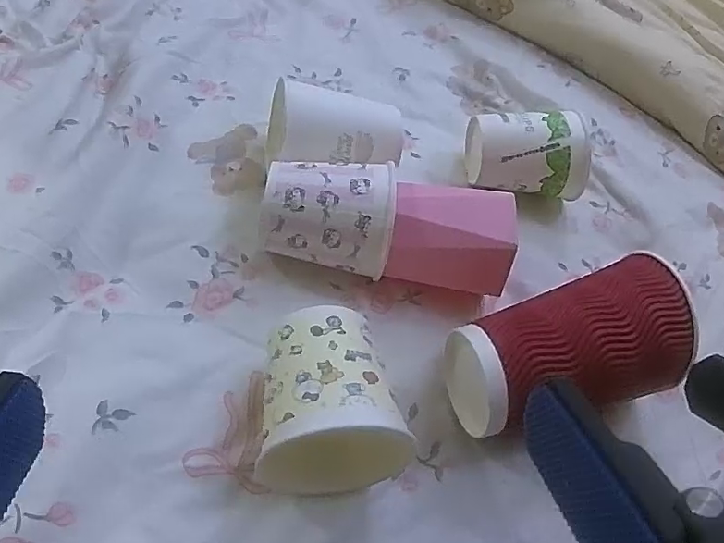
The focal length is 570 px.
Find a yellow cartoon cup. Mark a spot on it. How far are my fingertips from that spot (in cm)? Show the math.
Where the fingertips would meet: at (281, 365), depth ~ 13.1 cm
Yellow cartoon cup: at (330, 399), depth ~ 22.3 cm
Ahead = object depth - fingertip depth = 22.3 - 13.1 = 9.2 cm
Right of the fingertips ~ 2.0 cm
Down from the fingertips ~ 3.9 cm
Straight-line distance = sqrt(ahead**2 + right**2 + down**2) = sqrt(9.2**2 + 2.0**2 + 3.9**2) = 10.2 cm
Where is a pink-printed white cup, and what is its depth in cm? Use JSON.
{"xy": [325, 217], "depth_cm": 31.3}
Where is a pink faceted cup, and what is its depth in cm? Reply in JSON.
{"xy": [451, 240], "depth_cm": 30.9}
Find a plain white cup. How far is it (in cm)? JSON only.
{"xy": [335, 129], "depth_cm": 35.7}
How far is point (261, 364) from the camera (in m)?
0.30
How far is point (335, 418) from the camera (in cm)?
21.4
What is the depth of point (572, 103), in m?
0.48
